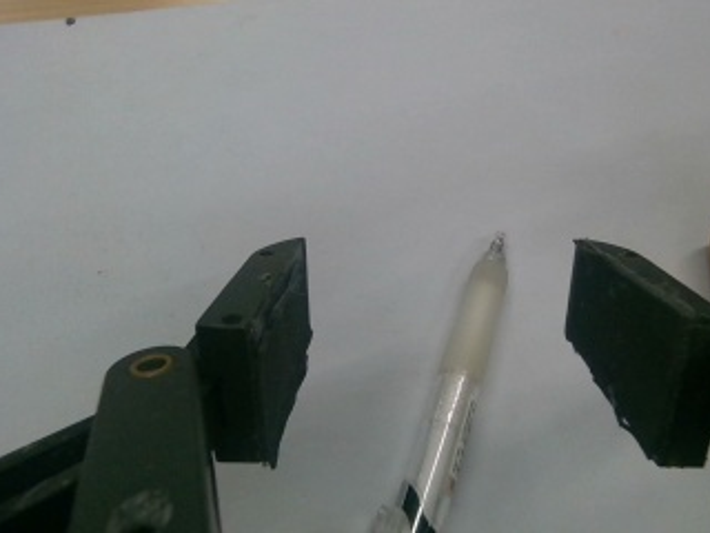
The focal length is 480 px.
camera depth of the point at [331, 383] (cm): 13.1
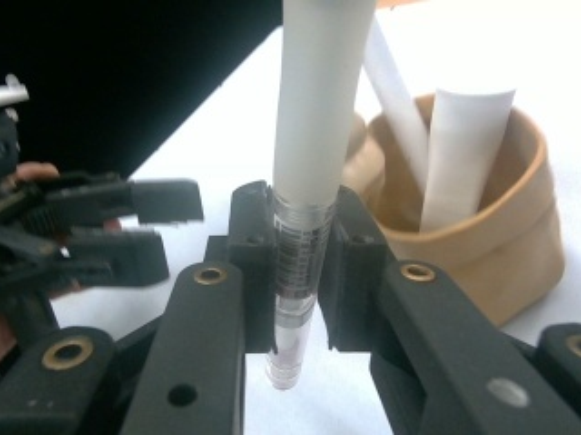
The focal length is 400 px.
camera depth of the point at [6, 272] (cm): 15.5
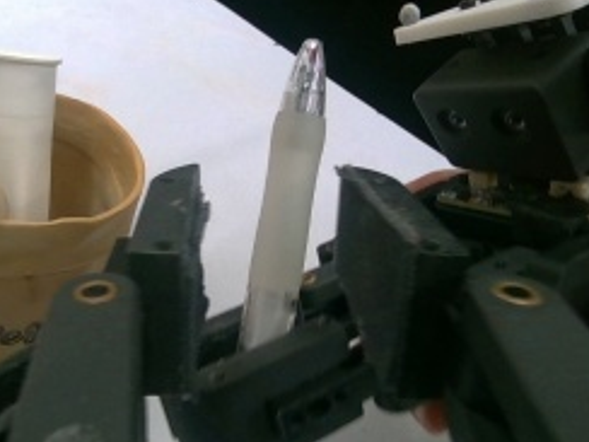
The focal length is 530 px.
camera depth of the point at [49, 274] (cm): 14.0
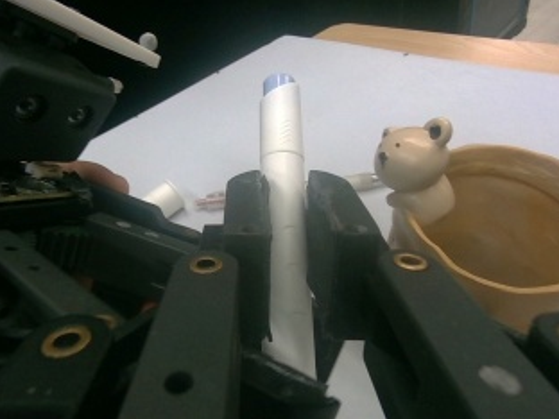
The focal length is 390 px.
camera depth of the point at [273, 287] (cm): 9.0
